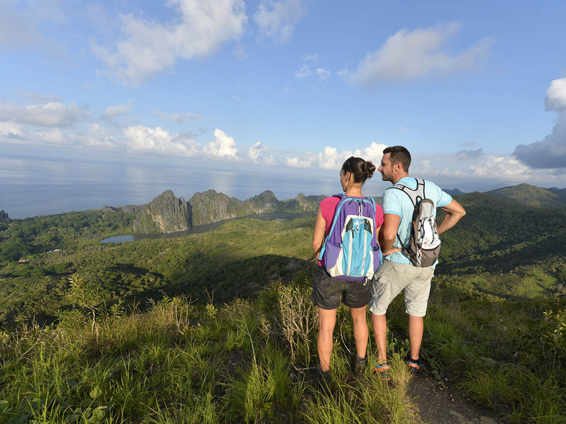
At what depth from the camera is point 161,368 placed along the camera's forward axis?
2.54 meters

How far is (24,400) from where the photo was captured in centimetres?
191

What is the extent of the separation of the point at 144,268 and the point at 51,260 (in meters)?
33.3

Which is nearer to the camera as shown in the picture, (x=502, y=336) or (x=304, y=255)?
(x=502, y=336)

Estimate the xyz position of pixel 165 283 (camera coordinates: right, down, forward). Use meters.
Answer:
(-30.42, 19.11, 63.90)

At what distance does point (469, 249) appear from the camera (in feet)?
215

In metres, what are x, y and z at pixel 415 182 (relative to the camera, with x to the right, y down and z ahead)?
(1.50, -0.32, 2.57)

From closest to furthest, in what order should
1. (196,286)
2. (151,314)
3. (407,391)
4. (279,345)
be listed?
(407,391)
(279,345)
(151,314)
(196,286)

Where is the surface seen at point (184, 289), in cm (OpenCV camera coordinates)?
(-2280, 1853, 5706)

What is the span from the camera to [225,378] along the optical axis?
8.08ft

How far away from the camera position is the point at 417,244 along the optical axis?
94.1 inches

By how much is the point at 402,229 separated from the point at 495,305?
739 centimetres

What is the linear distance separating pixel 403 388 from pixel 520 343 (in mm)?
1785

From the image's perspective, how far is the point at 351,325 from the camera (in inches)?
134

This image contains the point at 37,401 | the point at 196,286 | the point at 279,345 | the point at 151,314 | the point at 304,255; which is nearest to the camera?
the point at 37,401

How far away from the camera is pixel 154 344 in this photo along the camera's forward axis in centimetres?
304

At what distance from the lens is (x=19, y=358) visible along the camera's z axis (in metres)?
2.50

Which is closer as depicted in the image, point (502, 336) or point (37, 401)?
point (37, 401)

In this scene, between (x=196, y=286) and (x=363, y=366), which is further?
(x=196, y=286)

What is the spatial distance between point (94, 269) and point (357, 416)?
267ft

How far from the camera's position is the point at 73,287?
3.37m

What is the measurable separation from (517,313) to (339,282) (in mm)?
6885

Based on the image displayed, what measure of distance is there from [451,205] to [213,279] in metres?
64.3
